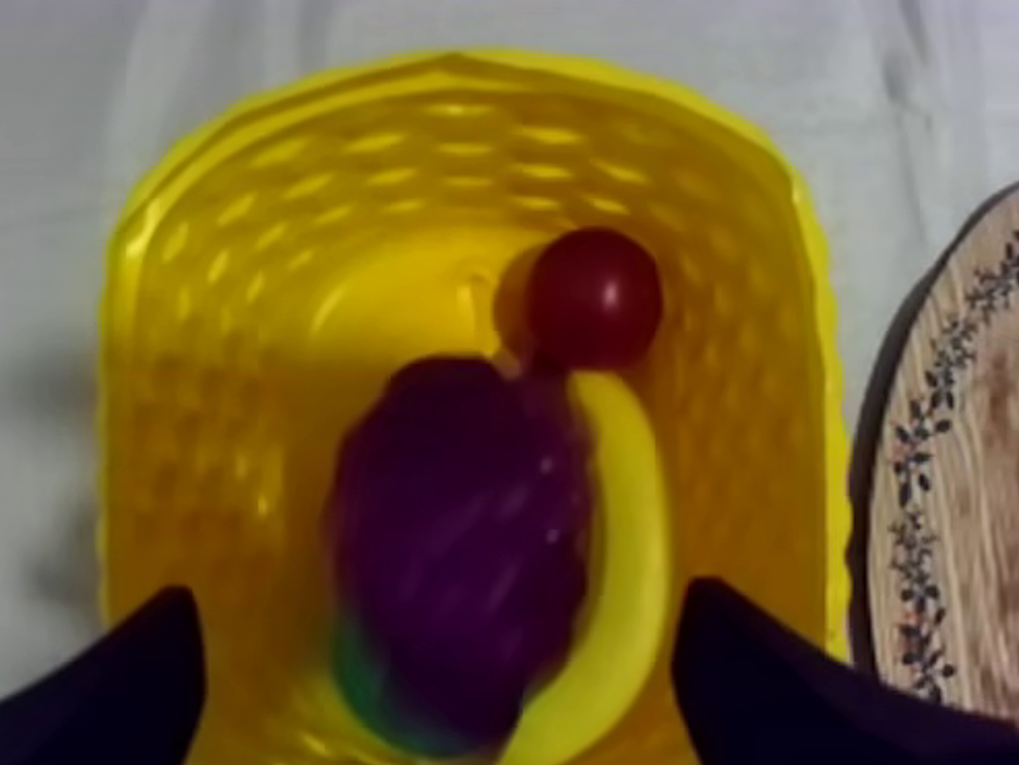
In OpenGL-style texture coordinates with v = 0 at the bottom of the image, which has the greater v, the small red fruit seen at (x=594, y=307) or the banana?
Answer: The small red fruit
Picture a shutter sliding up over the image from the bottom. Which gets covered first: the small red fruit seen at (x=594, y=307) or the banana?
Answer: The banana
